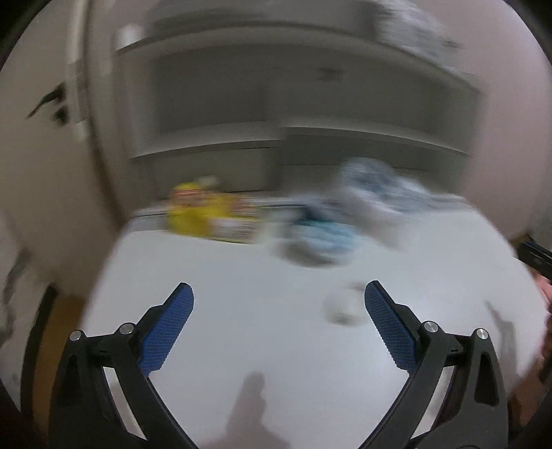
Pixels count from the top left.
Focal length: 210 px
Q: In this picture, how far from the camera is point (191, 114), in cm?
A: about 39.4 cm
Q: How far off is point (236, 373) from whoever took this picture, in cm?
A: about 15.0 cm
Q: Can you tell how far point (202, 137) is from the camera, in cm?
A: about 33.8 cm
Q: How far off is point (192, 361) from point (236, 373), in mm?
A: about 43 mm
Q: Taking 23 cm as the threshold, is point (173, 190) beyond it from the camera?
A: yes
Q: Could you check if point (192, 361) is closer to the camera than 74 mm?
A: no
